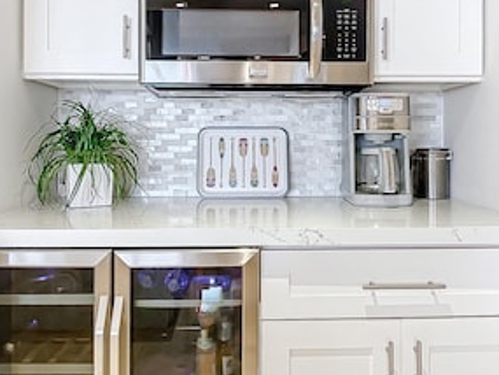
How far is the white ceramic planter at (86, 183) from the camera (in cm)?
230.1
